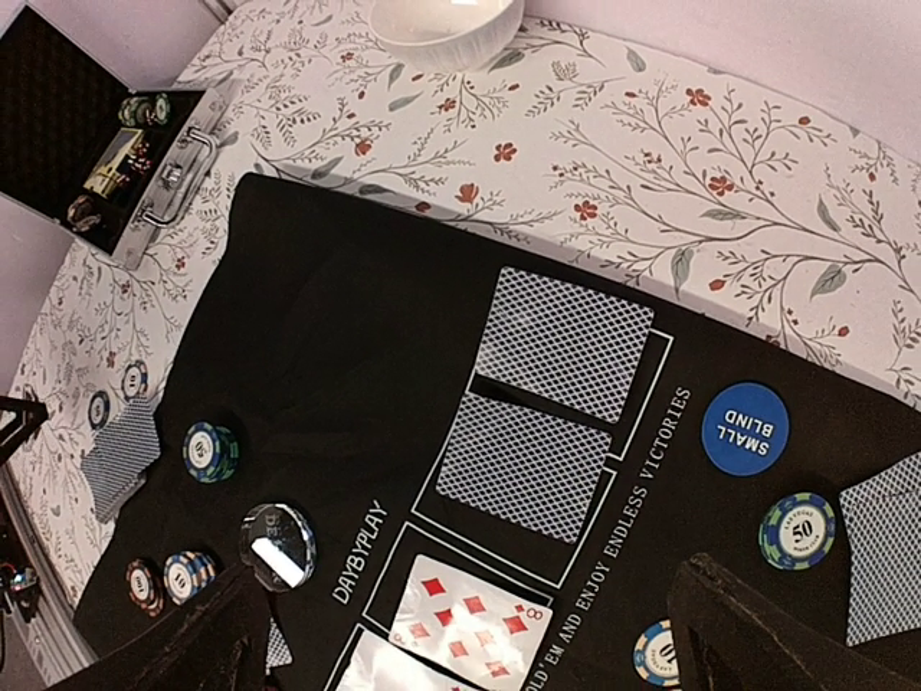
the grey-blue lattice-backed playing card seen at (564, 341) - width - 3.3 inches
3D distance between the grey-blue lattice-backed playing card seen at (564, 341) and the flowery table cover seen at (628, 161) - 5.2 inches
